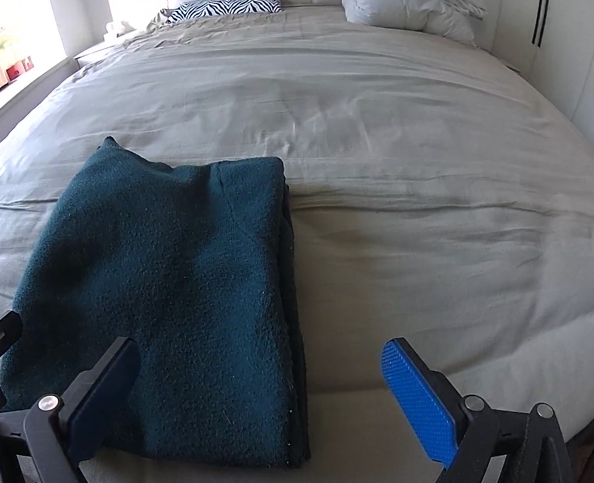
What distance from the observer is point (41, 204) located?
0.267 metres

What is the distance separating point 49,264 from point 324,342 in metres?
0.222

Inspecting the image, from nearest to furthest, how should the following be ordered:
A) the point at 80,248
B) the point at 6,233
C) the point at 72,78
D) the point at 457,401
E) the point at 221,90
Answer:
the point at 457,401
the point at 80,248
the point at 6,233
the point at 221,90
the point at 72,78

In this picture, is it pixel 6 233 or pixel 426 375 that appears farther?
pixel 6 233

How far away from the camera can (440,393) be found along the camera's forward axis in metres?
0.071

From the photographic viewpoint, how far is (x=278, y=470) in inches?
5.60

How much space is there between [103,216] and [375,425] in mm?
260

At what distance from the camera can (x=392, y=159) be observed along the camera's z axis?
34.7 cm

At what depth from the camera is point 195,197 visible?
237 mm

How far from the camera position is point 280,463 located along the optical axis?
119 mm

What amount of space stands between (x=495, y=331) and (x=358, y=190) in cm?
19.7

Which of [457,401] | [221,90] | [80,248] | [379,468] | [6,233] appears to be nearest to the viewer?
[457,401]

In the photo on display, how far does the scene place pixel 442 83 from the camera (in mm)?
547

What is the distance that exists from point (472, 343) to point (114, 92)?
725mm

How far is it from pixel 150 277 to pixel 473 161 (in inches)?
16.51

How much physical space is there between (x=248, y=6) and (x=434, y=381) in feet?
5.313

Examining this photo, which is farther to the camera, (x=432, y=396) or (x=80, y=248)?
(x=80, y=248)

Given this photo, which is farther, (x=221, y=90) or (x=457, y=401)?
(x=221, y=90)

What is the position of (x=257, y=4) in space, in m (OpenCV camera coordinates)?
(-0.149, -1.194, 1.110)

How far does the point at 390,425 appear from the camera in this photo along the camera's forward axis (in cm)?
16.4

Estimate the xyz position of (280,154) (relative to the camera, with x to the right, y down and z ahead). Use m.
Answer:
(-0.018, -0.104, 0.342)

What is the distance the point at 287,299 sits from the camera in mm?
187

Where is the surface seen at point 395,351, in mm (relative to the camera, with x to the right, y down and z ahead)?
(38, 40, 101)
